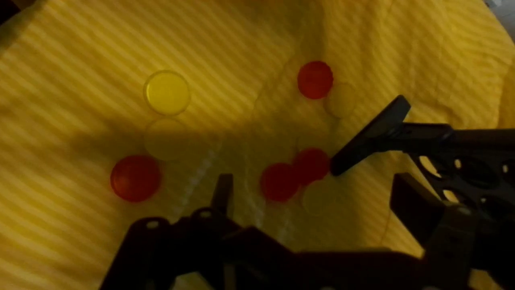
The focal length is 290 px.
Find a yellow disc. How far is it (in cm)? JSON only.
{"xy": [167, 91], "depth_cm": 21.0}
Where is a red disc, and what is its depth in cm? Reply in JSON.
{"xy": [134, 173], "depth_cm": 20.6}
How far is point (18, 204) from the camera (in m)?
0.186
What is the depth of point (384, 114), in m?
0.270
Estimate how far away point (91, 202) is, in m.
0.199
